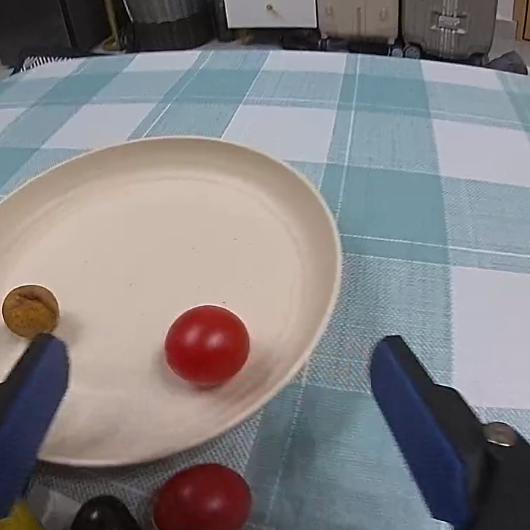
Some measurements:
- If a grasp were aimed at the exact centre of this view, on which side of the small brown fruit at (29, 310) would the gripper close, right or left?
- right
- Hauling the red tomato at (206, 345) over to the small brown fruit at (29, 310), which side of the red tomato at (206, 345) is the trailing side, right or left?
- right
